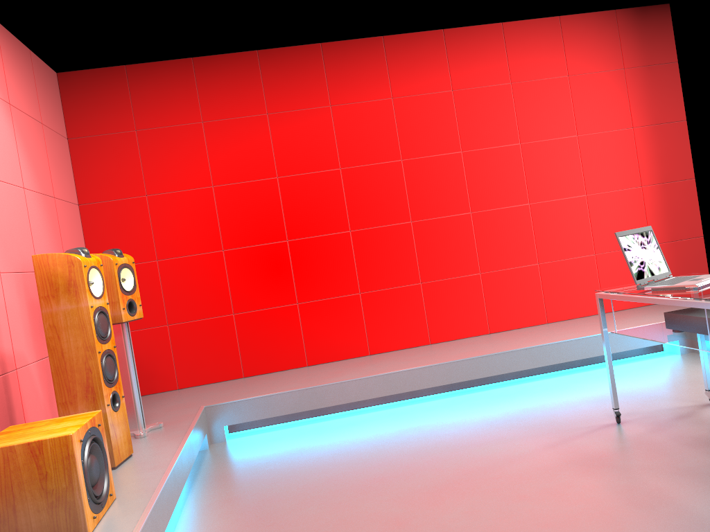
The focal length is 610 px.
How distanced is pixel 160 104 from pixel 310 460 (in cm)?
293

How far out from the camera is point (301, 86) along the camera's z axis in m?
4.82

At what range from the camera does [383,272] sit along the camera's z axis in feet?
16.1

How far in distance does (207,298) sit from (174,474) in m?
2.11

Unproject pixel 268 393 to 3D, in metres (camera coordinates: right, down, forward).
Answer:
(-0.57, 0.84, 4.04)

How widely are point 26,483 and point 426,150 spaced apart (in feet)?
12.2

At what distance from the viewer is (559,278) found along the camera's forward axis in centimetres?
508

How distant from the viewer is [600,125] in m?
5.13

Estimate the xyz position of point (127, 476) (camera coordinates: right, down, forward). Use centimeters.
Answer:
(-101, 93, 272)

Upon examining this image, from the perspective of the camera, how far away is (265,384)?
437cm

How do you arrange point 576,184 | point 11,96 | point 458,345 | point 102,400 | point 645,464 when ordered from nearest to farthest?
point 645,464 < point 102,400 < point 11,96 < point 458,345 < point 576,184

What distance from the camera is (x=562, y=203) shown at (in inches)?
200

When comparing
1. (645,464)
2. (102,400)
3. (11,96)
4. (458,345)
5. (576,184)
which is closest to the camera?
(645,464)

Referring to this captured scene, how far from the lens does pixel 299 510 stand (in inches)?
105

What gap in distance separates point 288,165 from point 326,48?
979 millimetres

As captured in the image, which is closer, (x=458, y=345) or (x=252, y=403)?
(x=252, y=403)

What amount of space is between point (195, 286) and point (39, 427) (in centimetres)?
246

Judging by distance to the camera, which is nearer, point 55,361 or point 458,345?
point 55,361

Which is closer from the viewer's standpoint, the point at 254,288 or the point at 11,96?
the point at 11,96

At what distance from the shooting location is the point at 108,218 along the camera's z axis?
4637 mm

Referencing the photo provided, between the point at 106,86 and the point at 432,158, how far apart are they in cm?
256

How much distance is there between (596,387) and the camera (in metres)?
3.87

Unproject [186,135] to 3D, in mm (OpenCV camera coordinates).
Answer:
(-1287, -1000, 4706)
